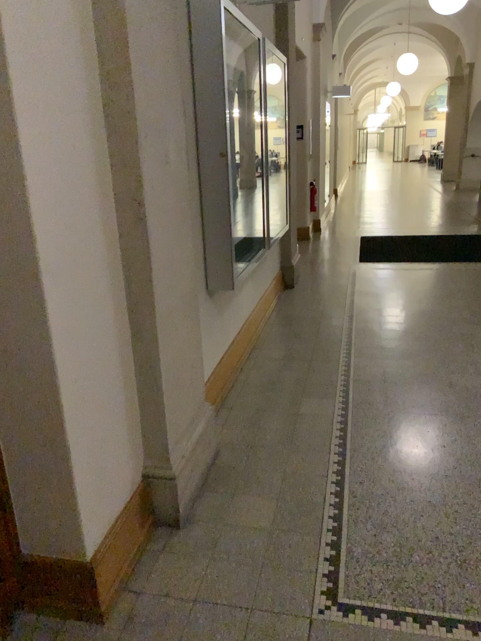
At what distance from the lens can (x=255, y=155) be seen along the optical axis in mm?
3885

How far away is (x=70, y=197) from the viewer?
1.60m

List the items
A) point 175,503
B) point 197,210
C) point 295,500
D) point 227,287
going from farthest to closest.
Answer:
1. point 227,287
2. point 197,210
3. point 295,500
4. point 175,503

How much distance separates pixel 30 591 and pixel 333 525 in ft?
3.79

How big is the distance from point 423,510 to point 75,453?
1.45 metres

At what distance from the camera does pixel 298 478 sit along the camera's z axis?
250 centimetres

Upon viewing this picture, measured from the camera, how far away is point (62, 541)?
176 centimetres

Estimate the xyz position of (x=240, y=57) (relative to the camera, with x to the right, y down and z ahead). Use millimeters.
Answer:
(7, -1646, 3434)

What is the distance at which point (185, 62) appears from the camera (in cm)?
231

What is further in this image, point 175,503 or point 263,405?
point 263,405

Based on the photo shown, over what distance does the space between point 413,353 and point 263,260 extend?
143 centimetres

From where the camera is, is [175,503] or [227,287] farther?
[227,287]

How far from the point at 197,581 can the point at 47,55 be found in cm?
177

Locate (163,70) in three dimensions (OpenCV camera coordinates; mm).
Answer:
(-285, -905, 1984)

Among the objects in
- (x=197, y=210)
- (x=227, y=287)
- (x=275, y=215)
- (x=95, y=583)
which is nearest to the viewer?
(x=95, y=583)

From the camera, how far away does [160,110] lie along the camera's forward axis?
1964mm

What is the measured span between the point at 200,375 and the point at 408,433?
3.73 ft

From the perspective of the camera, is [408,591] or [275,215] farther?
[275,215]

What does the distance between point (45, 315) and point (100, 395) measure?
439 mm

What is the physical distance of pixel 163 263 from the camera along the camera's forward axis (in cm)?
208

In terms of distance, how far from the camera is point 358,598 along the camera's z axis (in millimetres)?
1818

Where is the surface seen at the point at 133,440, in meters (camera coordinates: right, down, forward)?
(-0.42, 0.51, 2.12)

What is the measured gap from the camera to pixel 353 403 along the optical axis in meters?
3.17
